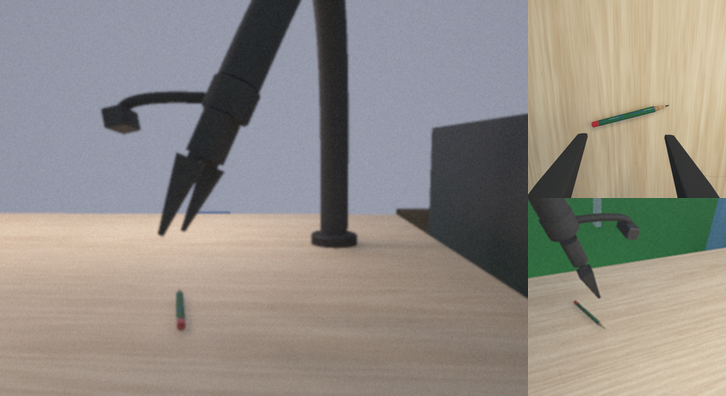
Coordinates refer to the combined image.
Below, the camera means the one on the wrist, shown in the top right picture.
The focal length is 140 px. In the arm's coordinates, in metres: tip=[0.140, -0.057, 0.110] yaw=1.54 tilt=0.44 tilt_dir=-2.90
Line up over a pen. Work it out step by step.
Pen: pixel (627, 116)
Going straight down, the gripper lands at: (634, 109)
Error right in the picture ≈ -0.009 m
Error up in the picture ≈ -0.008 m
Picture right, in the arm's axes = (cos(yaw), sin(yaw)) = (cos(1.54), sin(1.54)) = (0.031, 1.000)
Picture up, in the arm's axes = (-sin(yaw), cos(yaw)) = (-1.000, 0.031)
Move = error right × picture right + error up × picture up = -0.009 × (0.031, 1.000) + (-0.008) × (-1.000, 0.031) = (0.008, -0.009) m
Goal = tip + move = (0.140, -0.057) + (0.008, -0.009) = (0.148, -0.066) m
Distance to move = √(0.008² + (-0.009)²) = 0.012 m
Lined up already (within 0.02 m)? 0.012 < 0.02, so yes
